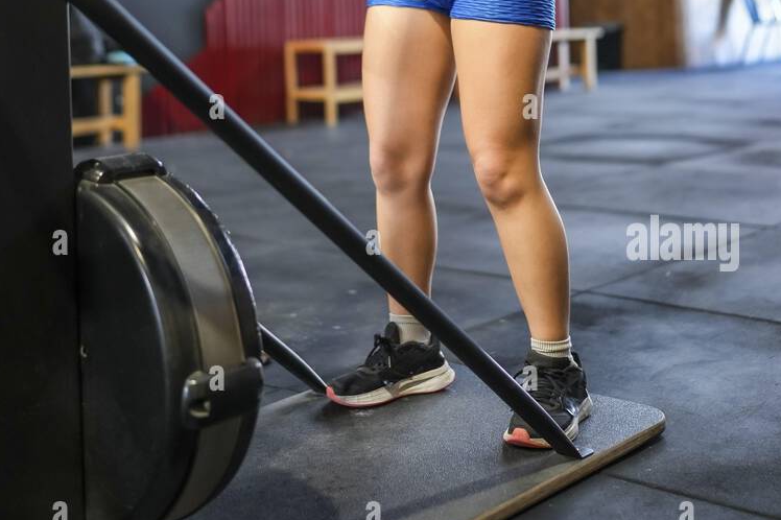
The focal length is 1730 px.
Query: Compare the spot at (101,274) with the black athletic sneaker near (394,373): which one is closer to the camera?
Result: the spot at (101,274)
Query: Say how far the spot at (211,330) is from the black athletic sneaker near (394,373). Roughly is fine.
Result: roughly 3 feet
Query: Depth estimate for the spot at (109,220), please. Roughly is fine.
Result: roughly 7 feet
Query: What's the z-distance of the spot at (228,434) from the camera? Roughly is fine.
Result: roughly 7 feet
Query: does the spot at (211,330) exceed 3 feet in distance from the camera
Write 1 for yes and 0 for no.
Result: 1
